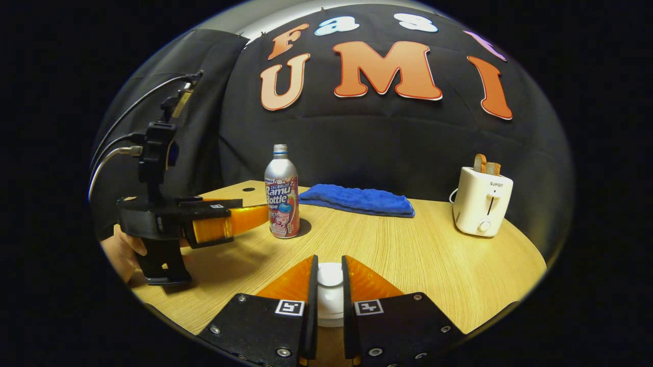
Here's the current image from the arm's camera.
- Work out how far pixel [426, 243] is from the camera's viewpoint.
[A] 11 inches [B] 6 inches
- A
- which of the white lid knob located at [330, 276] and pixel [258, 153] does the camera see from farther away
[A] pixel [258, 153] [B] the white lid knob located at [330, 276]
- A
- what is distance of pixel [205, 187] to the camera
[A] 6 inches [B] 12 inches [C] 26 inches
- C
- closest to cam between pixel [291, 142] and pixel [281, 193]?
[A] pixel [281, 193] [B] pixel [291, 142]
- A
